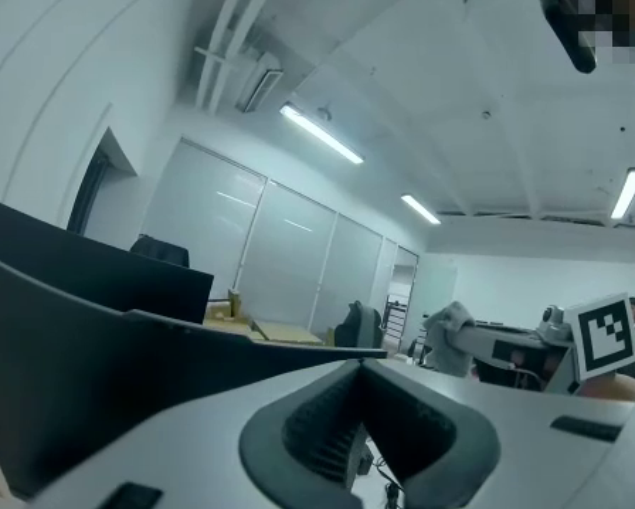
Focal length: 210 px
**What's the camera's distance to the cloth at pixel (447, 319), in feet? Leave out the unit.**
0.7

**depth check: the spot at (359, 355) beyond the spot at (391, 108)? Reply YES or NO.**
NO.

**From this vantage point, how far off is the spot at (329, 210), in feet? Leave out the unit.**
10.9

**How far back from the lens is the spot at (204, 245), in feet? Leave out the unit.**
8.0

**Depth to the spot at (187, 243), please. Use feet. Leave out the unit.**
7.7

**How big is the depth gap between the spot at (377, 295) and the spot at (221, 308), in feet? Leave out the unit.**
5.4

